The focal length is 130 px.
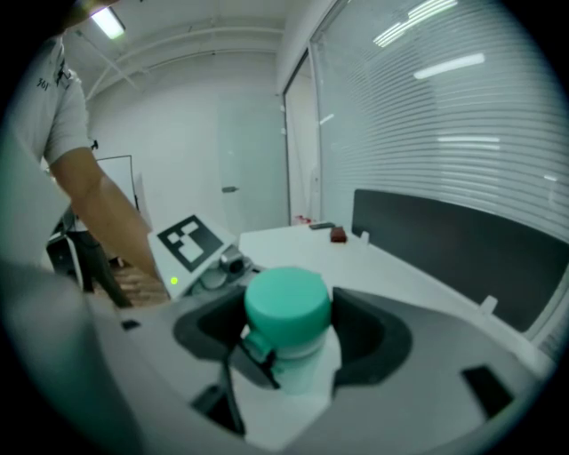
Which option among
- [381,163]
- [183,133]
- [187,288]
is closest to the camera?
[187,288]

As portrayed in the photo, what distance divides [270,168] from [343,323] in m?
1.916

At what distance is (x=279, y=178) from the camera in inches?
72.45

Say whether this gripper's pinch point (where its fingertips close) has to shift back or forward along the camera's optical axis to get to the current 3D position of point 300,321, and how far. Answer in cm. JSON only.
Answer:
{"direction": "back", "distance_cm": 4.4}

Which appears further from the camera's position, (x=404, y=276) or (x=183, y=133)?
(x=183, y=133)

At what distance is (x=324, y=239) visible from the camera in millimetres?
681

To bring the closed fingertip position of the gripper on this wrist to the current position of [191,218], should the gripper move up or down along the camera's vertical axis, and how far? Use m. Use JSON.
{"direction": "up", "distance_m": 0.059}

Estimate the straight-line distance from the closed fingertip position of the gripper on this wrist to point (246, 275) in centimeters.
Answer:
6.8

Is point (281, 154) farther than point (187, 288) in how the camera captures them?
Yes

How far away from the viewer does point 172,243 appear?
103mm

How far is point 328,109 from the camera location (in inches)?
28.24

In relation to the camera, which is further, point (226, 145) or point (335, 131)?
point (226, 145)

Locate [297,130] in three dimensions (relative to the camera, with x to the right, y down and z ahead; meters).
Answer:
(0.183, -1.630, 2.038)

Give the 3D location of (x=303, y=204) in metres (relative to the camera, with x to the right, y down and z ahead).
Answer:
(0.308, -0.347, 2.411)

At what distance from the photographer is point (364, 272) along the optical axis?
0.405m

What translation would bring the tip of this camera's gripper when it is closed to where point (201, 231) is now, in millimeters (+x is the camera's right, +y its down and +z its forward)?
(-87, -44, 26)

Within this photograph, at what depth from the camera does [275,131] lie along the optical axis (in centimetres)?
164.4

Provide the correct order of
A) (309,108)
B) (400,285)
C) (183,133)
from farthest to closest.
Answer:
1. (309,108)
2. (183,133)
3. (400,285)

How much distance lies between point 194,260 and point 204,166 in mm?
1968

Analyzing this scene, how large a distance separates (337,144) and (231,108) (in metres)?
1.682

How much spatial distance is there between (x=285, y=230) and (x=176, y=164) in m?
1.900

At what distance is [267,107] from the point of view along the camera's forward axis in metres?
1.521

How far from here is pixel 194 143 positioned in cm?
145.8

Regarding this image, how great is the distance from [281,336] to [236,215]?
6.259 feet

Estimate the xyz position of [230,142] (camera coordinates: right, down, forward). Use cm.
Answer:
(-75.3, -108.9, 155.0)

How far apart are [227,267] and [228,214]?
6.032 feet

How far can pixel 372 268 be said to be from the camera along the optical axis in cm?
41.6
